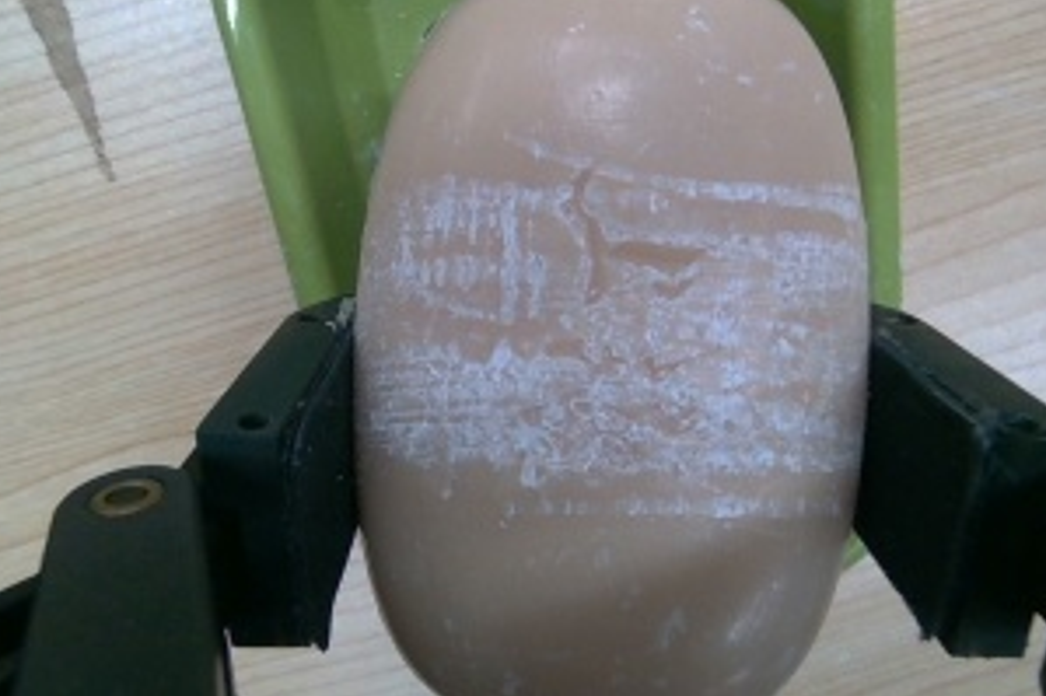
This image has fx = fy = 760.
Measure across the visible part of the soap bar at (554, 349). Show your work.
Real span ≈ 5.0 cm
Endpoints: (358, 349), (865, 349)
Apparent span = 865 - 358 = 507 px
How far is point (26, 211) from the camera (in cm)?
15.0
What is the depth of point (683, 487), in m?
0.07
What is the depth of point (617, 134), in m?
0.07
